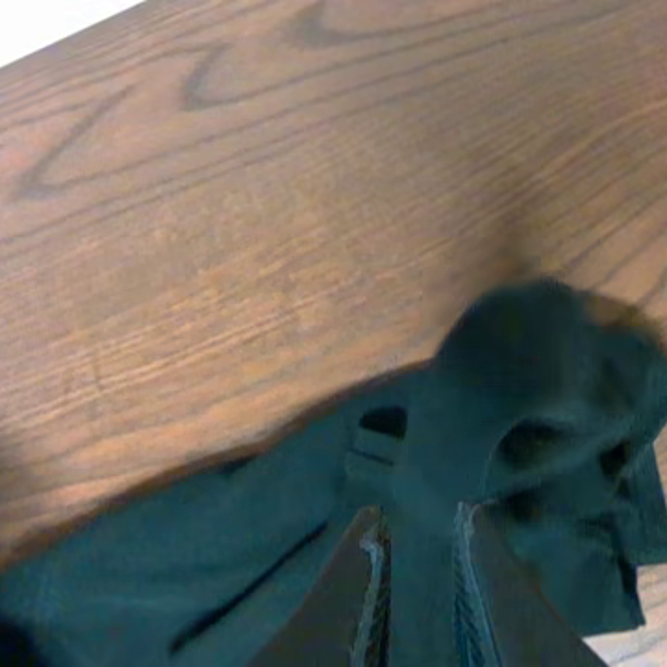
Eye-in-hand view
Relative to the camera, the fabric located at (139, 584) sits at a depth of 14 inches.
Lining the jaws up with the fabric located at (139, 584) requires a translation of 7 inches left and 8 inches down.
